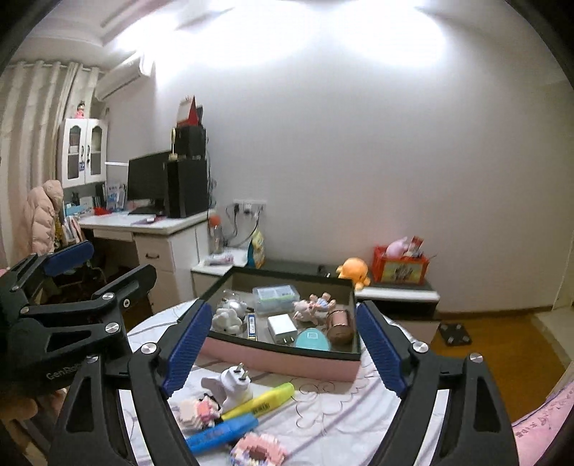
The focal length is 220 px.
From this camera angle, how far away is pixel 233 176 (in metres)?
1.426

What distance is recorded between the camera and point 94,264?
4.345ft

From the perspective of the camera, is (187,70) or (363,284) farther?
(187,70)

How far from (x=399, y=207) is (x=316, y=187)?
548 millimetres

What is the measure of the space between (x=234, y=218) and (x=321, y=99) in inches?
38.93

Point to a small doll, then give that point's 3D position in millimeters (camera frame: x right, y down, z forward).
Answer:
[309,308], at (50, 115, 394)

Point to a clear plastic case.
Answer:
(276,297)

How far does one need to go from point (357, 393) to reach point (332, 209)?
120.8 centimetres

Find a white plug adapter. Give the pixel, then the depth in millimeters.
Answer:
(233,384), 213 millimeters

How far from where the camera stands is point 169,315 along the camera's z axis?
39.7 cm

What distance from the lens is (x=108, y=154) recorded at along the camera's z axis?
164.6 centimetres

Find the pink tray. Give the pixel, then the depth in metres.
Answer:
(287,362), 0.273 metres

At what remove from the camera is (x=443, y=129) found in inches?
39.90

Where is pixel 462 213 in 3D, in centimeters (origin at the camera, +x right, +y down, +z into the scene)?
(124.4, -22.3, 114.1)

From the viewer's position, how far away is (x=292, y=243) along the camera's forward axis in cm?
147.0

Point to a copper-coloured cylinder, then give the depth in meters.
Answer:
(339, 324), 0.330 meters

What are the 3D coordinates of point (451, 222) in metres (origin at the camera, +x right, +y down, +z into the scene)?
(1.152, -0.157, 1.181)

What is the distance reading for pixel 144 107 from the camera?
1412 mm

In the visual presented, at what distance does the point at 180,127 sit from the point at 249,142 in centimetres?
46.5

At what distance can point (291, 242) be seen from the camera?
1.470m

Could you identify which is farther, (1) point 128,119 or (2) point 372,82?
(1) point 128,119

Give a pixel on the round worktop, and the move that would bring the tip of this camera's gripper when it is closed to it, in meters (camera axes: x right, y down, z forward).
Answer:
[323, 401], offset (0.052, 0.167, 0.104)
